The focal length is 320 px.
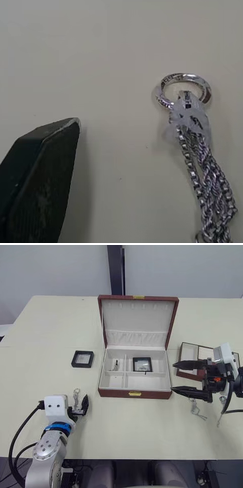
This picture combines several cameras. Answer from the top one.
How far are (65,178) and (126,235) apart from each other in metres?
0.024

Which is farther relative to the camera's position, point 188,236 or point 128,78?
point 128,78

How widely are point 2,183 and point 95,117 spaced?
0.054 meters

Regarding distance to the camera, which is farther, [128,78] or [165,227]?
[128,78]

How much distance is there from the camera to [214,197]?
0.092 metres

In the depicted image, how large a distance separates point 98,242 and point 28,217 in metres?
0.030

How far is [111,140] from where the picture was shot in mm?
110

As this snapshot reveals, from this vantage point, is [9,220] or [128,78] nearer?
[9,220]

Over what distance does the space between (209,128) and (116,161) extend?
1.26 inches

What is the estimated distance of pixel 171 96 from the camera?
116mm

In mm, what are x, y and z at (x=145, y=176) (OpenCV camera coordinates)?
(8, 17, 100)

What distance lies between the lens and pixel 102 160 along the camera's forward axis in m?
0.106

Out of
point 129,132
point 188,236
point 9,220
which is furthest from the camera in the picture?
point 129,132

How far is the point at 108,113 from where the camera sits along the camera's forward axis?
0.116 metres

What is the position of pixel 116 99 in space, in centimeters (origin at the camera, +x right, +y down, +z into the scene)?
(-0.2, -0.9, 12.0)

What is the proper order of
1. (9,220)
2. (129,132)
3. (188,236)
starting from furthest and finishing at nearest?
(129,132) → (188,236) → (9,220)

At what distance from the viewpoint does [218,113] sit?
11.0 cm

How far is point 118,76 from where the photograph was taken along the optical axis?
0.126 metres

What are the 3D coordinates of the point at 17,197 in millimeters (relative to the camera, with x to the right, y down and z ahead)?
(-19, 14, 64)

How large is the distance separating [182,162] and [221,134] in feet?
0.056

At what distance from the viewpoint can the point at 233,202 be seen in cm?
9.1

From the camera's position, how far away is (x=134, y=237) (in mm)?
90
